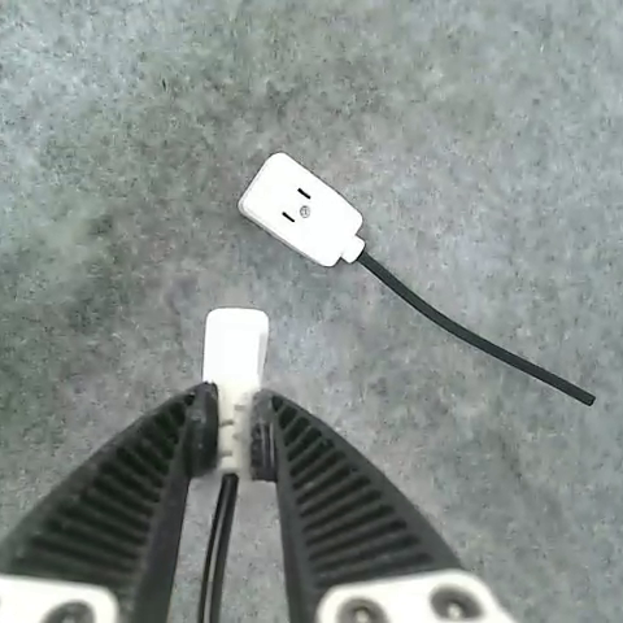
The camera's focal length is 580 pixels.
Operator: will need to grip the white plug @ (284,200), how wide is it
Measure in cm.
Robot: 3.1 cm
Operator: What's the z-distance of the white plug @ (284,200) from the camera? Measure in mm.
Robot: 260 mm
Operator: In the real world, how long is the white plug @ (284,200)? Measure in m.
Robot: 0.059 m
